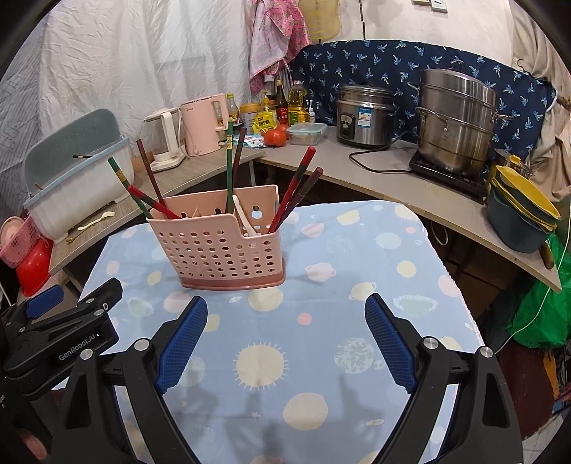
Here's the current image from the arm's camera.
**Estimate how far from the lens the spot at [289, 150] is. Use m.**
about 0.821 meters

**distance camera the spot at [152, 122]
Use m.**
about 0.704 meters

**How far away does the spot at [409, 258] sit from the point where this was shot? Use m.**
about 0.344 meters

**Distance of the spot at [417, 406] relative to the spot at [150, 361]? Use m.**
about 0.093 meters

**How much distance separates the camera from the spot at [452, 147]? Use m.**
about 0.473 meters

